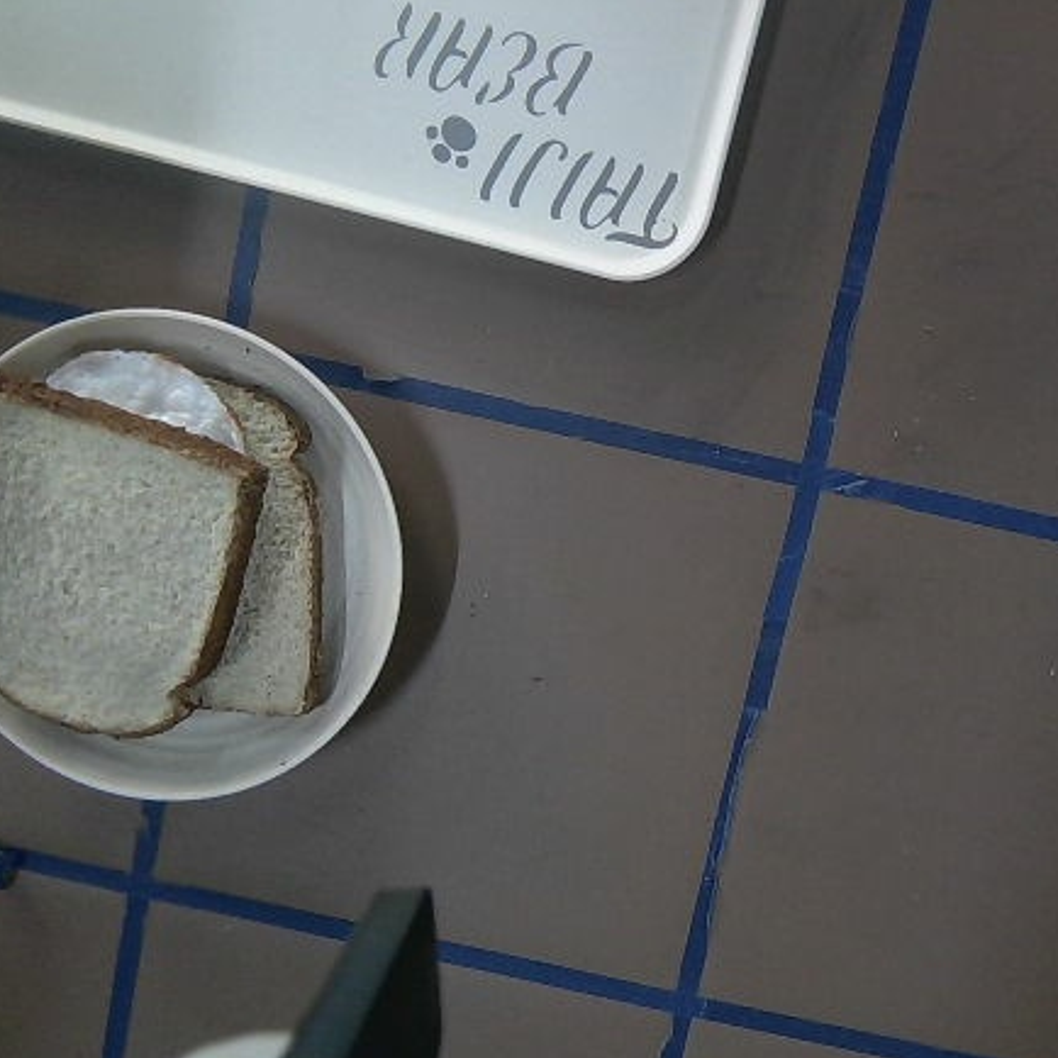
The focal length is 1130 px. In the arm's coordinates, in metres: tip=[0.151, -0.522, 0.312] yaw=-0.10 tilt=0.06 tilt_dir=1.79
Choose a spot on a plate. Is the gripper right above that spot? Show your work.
Plate: at (215, 754)
Spot straight below the gripper: (735, 593)
Gap right in the picture ≈ -0.221 m
Gap up in the picture ≈ -0.064 m
Picture right, in the arm's axes = (cos(yaw), sin(yaw)) = (cos(-0.10), sin(-0.10)) = (0.995, -0.100)
Picture up, in the arm's axes = (-sin(yaw), cos(yaw)) = (0.100, 0.995)
Move = gap right * picture right + gap up * picture up = -0.221 * (0.995, -0.100) + (-0.064) * (0.100, 0.995) = (-0.226, -0.042) m
Target = tip + move = (0.151, -0.522) + (-0.226, -0.042) = (-0.075, -0.564) m
Length of the move = sqrt((-0.226)^2 + (-0.042)^2) = 0.230 m
Lined up (within 0.02 m)? 0.230 >= 0.02, so no
